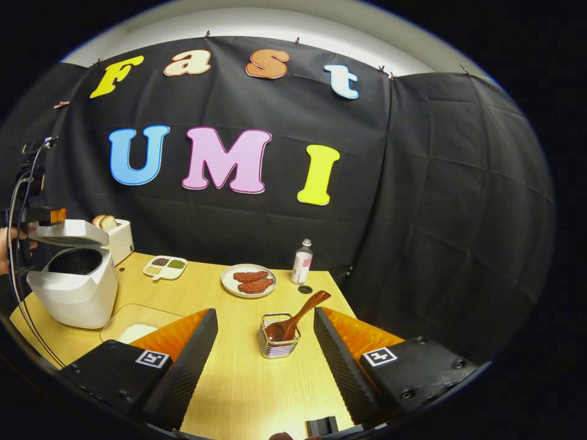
The segment joining the small bottle near (302, 261) and the point at (284, 158) has a length of 47.7 cm.
The camera depth at the point at (219, 239) is 81.2 cm.
The distance from the point at (210, 187) to the point at (201, 82) is 57.7 cm.
In the real scene, the point at (219, 239) and the point at (317, 102) are separated by 85.1 cm, point to point.
Seen from the camera, the small bottle near (302, 261) lies at a depth of 64.8 cm.
Relative to the camera, the point at (317, 102) sits at a depth of 75.5 cm.
The distance between the lens and the point at (311, 347) is 38.2 cm.
Taking depth into account, the point at (311, 347) and the point at (175, 211) are 76.9 cm apart.
